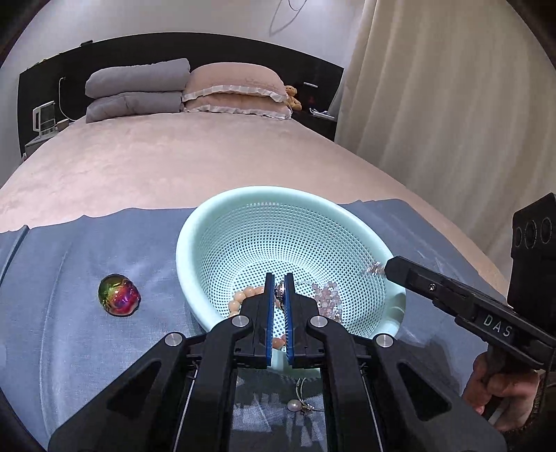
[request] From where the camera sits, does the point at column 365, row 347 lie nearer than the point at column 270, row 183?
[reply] yes
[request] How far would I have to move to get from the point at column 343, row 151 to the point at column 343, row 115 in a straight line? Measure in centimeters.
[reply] It comes to 79.1 cm.
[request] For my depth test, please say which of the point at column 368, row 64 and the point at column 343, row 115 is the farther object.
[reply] The point at column 343, row 115 is more distant.
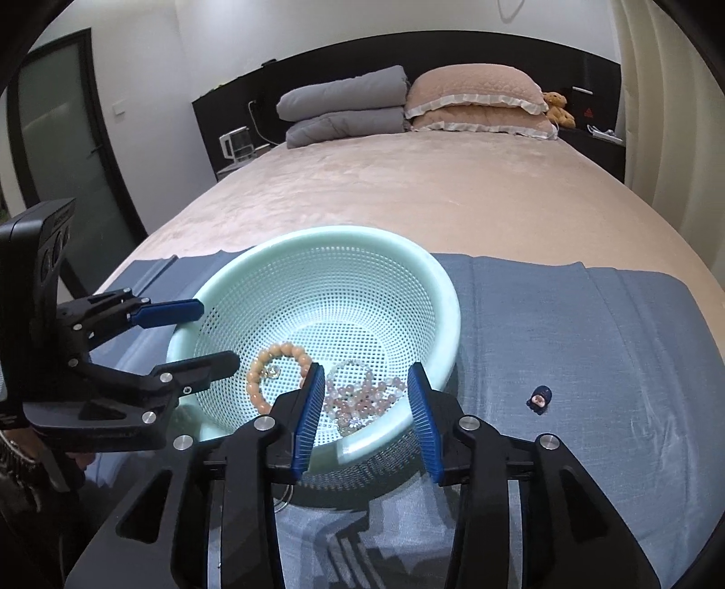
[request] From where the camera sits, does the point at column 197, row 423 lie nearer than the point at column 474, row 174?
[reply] yes
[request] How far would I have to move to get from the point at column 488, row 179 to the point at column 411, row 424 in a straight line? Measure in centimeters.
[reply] It comes to 53.3 cm.
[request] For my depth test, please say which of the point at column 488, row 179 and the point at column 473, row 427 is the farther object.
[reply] The point at column 488, row 179 is more distant.
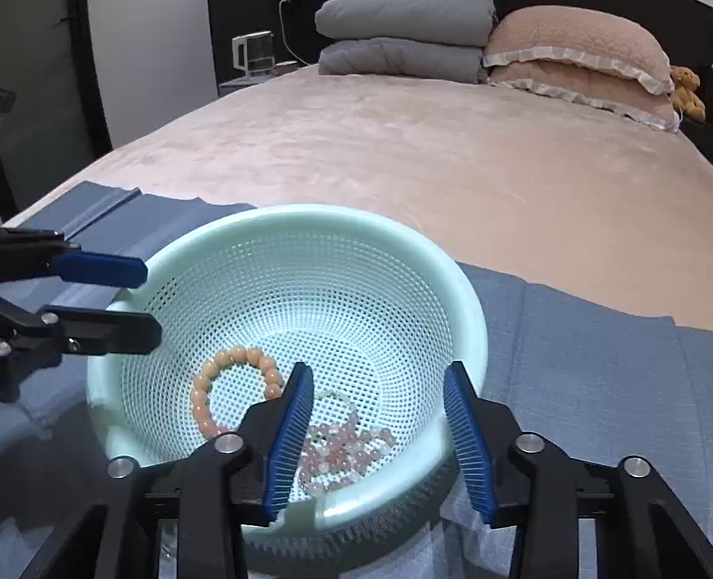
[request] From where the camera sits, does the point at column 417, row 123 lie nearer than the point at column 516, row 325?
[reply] no
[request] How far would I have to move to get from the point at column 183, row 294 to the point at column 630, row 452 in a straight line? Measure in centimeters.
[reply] It comes to 30.5 cm.
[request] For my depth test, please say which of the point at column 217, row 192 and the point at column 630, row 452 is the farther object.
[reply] The point at column 217, row 192 is more distant.
